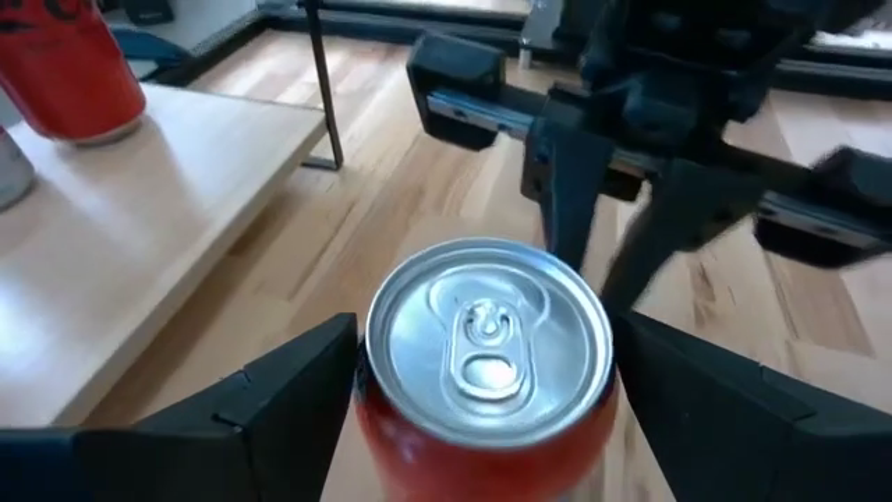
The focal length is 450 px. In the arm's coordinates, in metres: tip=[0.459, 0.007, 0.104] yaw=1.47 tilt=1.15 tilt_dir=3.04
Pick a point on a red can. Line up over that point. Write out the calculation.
Red can: at (70, 84)
Going straight down, the gripper lands at: (490, 333)
Offset right in the picture ≈ -0.226 m
Offset up in the picture ≈ 0.184 m
Picture right, in the arm's axes = (cos(yaw), sin(yaw)) = (cos(1.47), sin(1.47)) = (0.101, 0.995)
Picture up, in the arm's axes = (-sin(yaw), cos(yaw)) = (-0.995, 0.101)
Move = offset right * picture right + offset up * picture up = -0.226 * (0.101, 0.995) + 0.184 * (-0.995, 0.101) = (-0.206, -0.206) m
Goal = tip + move = (0.459, 0.007) + (-0.206, -0.206) = (0.253, -0.199) m
Distance to move = sqrt((-0.206)^2 + (-0.206)^2) = 0.291 m
Lined up already (within 0.02 m)? 0.291 >= 0.02, so no
